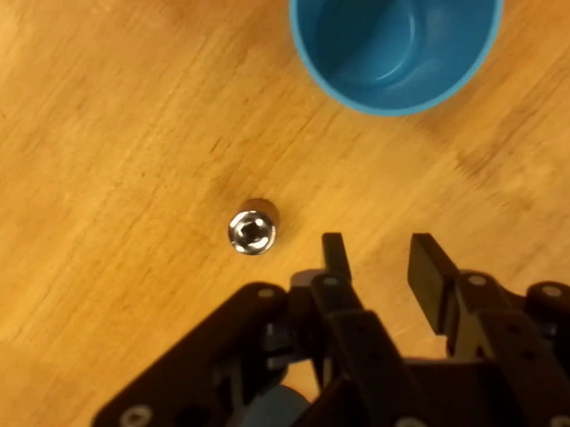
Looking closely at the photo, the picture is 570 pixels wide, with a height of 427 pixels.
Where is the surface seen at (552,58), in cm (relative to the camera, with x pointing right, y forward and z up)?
(14.5, 23.0, 8.4)

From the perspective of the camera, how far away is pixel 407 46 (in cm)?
23.2

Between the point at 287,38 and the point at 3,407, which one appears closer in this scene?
the point at 287,38

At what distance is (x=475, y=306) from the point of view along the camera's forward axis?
0.113 meters

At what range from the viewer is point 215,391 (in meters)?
0.088

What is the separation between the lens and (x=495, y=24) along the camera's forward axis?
0.150 m

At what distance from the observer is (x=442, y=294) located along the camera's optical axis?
13.8 centimetres

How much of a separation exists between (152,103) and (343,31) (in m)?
0.115

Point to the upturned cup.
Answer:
(276, 410)

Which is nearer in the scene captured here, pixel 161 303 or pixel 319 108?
pixel 319 108

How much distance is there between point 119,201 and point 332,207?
0.429ft

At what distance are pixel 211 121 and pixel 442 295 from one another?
0.169 metres

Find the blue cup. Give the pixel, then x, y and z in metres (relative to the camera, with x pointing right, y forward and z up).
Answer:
(442, 56), at (0.073, 0.200, 0.073)

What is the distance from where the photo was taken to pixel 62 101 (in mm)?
259

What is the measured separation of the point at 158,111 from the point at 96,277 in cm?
11.7

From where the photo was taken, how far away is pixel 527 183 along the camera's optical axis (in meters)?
0.249

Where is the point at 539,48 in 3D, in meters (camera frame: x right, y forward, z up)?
(0.138, 0.230, 0.089)

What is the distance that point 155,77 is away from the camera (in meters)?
0.251

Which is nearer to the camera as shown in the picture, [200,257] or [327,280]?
[327,280]
